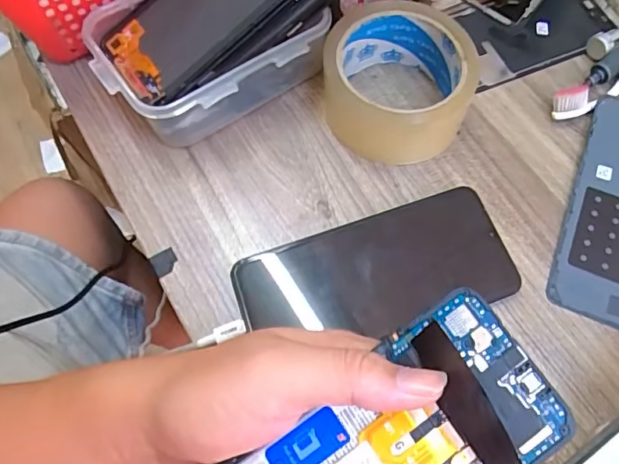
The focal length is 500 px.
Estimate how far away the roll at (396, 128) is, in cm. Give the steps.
Endpoints: (399, 0), (399, 165)
Real span ≈ 11.1 cm
Span in pixels = 165 - 0 = 165 px
Depth = focal length * real span / span in pixels = 500 * 11.1 / 165 = 33.6 cm
